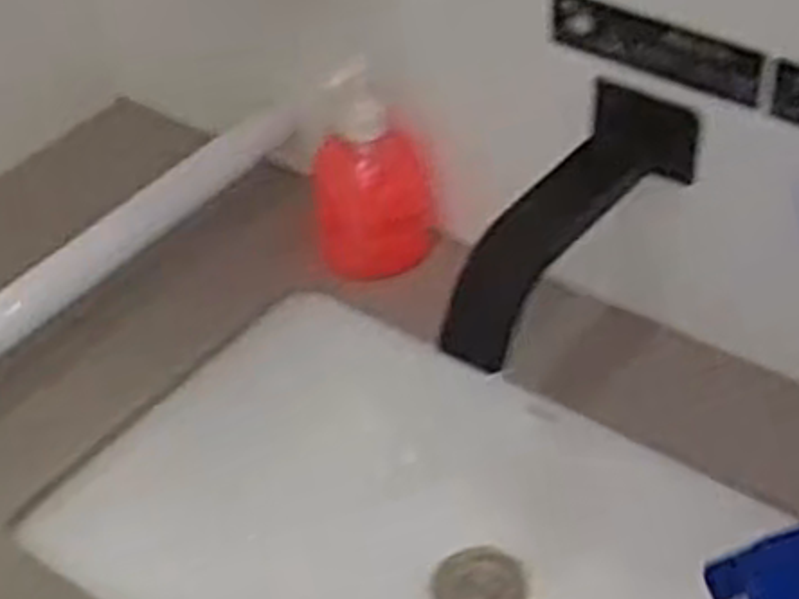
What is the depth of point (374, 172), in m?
0.939
